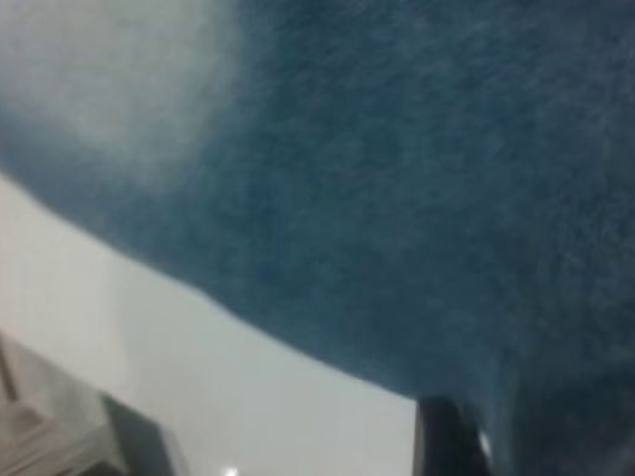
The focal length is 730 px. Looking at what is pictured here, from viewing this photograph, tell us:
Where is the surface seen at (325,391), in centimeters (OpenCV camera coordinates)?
(0.2, 3.8, 18.1)

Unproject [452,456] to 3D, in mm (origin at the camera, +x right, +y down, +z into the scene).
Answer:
(19, 31, 103)

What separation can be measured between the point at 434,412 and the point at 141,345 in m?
0.139

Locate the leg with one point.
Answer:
(425, 173)

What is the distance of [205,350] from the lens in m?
0.214

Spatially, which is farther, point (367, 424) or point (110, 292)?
point (110, 292)

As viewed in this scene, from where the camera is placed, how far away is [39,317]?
29.0 cm

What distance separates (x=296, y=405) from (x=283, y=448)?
21mm

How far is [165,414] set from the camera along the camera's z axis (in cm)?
24.7

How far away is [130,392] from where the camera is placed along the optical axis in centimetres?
26.0

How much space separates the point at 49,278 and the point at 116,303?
43 millimetres

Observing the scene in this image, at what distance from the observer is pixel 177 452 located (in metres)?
0.251

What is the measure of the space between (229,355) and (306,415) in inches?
1.17

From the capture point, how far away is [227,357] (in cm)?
20.6

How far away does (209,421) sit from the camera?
8.99 inches

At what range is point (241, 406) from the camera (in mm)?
212
